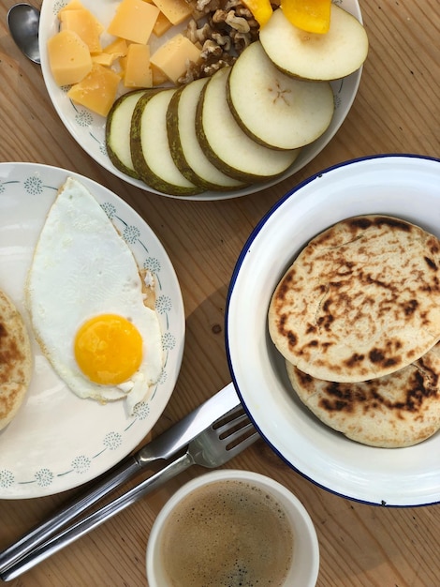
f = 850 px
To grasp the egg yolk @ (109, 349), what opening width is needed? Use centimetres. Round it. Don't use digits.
four centimetres

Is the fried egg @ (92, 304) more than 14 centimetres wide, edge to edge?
no

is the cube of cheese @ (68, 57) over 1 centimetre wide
yes

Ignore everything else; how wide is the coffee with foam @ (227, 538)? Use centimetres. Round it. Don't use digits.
eight centimetres

